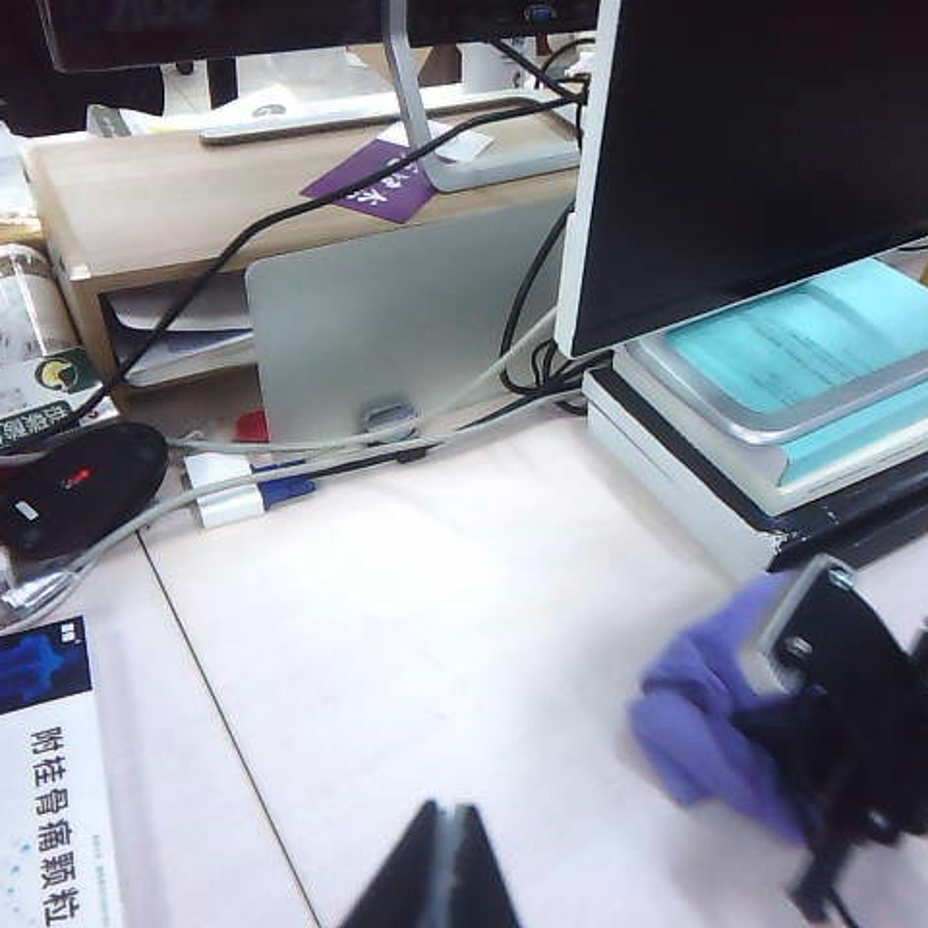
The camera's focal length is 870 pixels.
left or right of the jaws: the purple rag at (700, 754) The purple rag at (700, 754)? right.
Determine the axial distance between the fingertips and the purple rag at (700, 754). That'd be 10.4in.
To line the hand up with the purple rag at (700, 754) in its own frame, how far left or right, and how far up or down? You'd move 3.7in to the right and 10.8in down.
